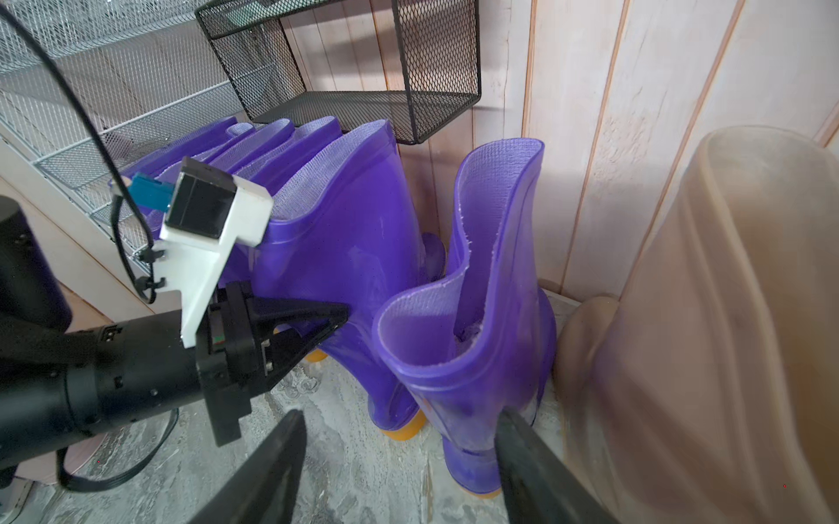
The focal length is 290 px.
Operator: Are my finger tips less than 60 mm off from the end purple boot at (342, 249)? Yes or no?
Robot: no
